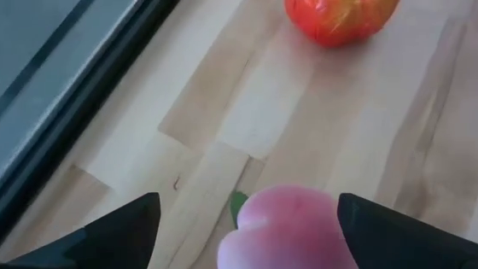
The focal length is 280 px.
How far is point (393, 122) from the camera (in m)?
0.197
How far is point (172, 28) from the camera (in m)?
0.244
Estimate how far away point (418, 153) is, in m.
0.189
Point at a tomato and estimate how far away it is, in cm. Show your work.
Pixel: (337, 21)
Endpoints: (294, 23), (385, 23)
Size in the image = 385 - 294 = 91 px
Real size: about 6.4 cm
Depth = focal length * real size / size in the image = 280 * 6.4 / 91 = 19.7 cm
